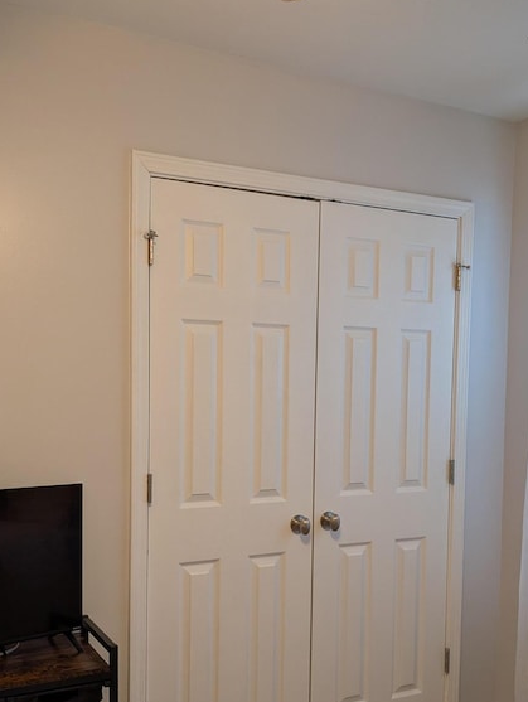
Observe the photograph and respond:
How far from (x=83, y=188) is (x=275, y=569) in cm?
145

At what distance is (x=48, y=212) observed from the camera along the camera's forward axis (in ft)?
7.82

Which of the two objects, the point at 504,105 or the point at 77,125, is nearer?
the point at 77,125

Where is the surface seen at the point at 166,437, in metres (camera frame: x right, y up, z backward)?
(-0.32, -0.29, -2.52)

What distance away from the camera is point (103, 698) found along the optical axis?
2414mm

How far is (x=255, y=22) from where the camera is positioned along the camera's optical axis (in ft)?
7.84

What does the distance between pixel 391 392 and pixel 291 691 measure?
1185 mm

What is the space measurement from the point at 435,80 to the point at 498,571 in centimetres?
201

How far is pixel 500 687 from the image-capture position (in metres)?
3.12

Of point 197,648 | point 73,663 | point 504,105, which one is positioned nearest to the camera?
point 73,663

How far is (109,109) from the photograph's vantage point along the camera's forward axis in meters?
2.48

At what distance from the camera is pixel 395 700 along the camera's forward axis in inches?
114

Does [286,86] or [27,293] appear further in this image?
[286,86]

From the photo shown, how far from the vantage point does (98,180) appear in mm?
2455

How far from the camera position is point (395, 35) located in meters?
2.43

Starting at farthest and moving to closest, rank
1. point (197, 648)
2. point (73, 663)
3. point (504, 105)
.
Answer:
point (504, 105) → point (197, 648) → point (73, 663)

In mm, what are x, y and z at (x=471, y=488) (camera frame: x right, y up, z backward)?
(874, -577, -3110)

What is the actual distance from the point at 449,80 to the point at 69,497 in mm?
1965

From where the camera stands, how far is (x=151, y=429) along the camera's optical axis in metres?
2.49

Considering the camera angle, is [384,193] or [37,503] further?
[384,193]

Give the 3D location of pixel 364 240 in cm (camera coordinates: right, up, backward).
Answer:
(38, 42, -289)

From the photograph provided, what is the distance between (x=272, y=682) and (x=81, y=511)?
1.02 meters

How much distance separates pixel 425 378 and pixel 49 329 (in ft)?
4.80
